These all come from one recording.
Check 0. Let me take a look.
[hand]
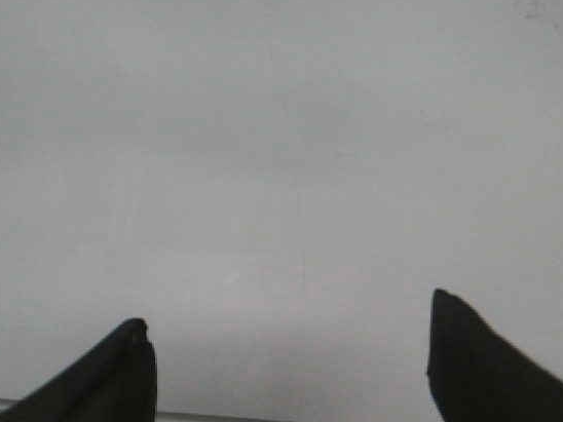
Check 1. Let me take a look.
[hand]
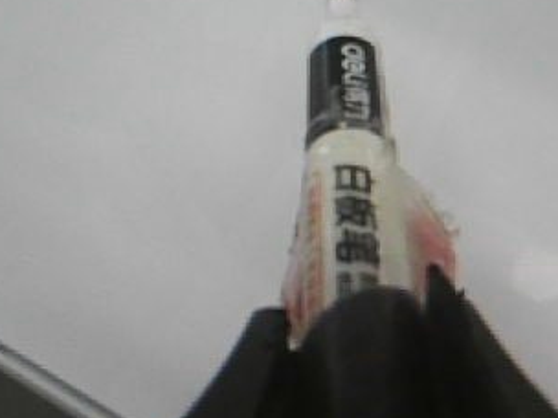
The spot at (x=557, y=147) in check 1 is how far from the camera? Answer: Its depth is about 27.1 centimeters.
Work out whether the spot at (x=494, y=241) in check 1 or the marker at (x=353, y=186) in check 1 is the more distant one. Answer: The spot at (x=494, y=241) in check 1 is the farther one.
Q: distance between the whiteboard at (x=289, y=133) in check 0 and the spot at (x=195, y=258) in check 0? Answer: I'd say 11.4 centimeters.
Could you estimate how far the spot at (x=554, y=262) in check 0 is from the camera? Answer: 32.2 centimeters from the camera.
